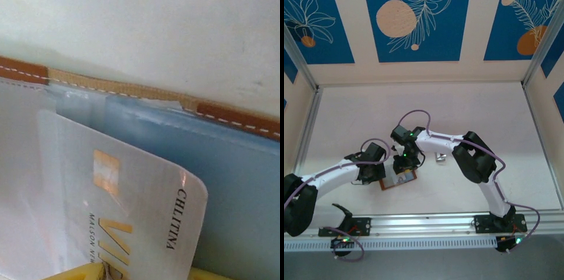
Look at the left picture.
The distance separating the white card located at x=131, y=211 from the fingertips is 2.9 centimetres.
